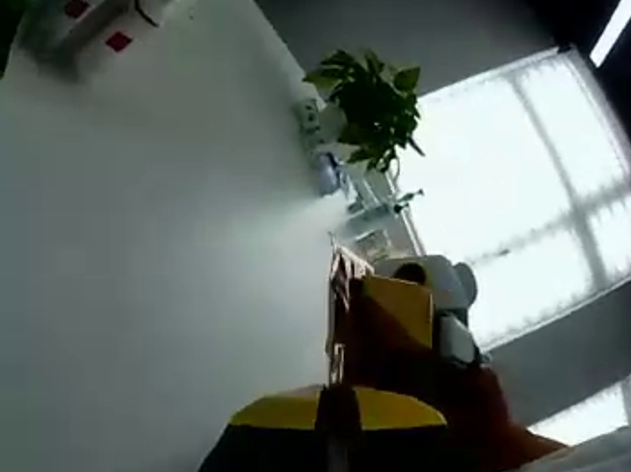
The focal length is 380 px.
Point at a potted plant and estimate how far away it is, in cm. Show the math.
Location: (371, 96)
Endpoints: (327, 112), (416, 108)
Apparent span = √((416 − 327)² + (112 − 108)²) = 89 px
Real span ≈ 25.9 cm
Depth = focal length × real span / apparent span = 380 × 25.9 / 89 = 110.6 cm
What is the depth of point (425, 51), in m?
2.453
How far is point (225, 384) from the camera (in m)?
0.277
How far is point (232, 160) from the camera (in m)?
0.492
